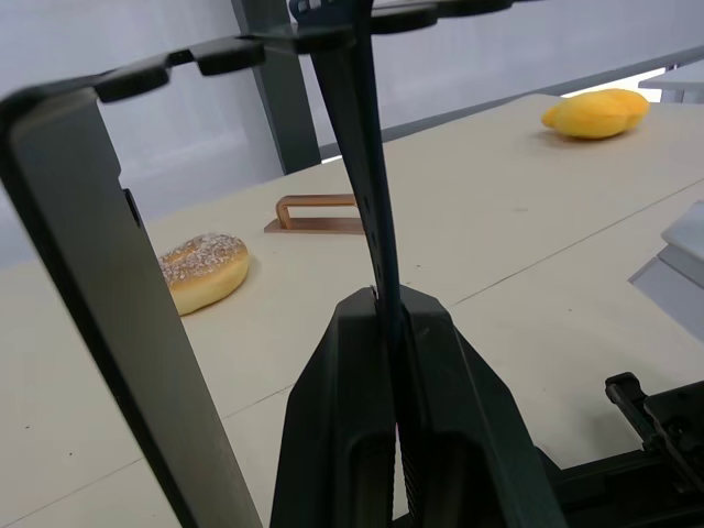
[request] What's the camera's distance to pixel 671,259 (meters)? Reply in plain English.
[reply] The depth of pixel 671,259 is 0.136 meters.
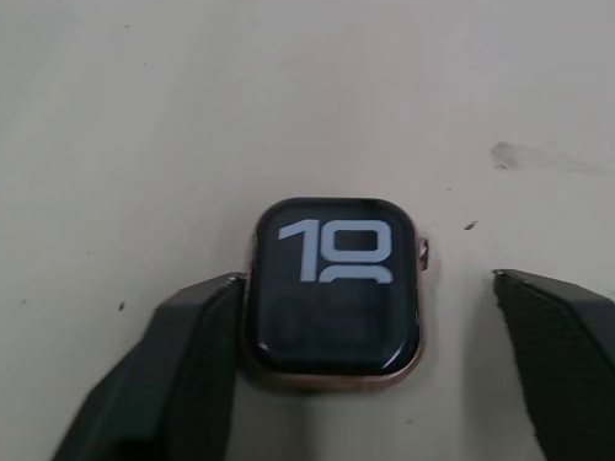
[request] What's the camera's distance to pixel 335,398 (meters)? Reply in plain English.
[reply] The depth of pixel 335,398 is 0.096 meters.
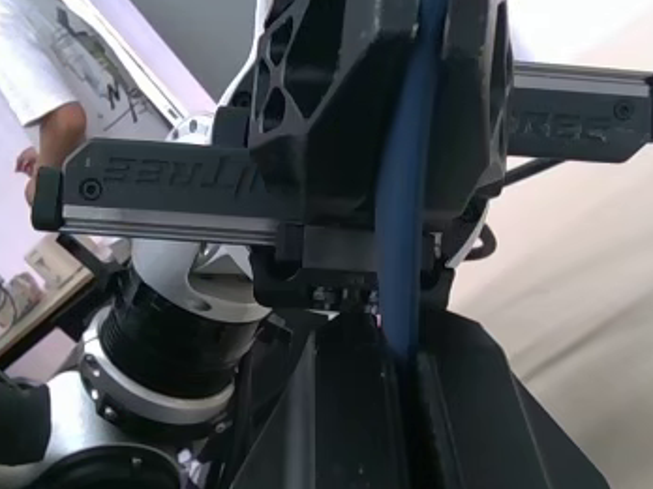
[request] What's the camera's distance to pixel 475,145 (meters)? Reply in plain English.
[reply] The depth of pixel 475,145 is 0.081 meters.
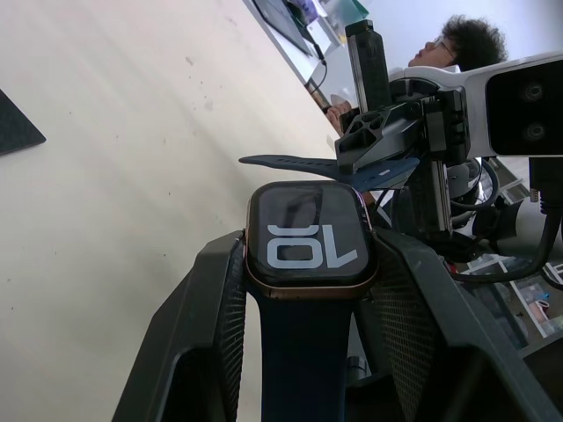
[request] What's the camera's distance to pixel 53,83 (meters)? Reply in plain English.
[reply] The depth of pixel 53,83 is 0.171 meters.
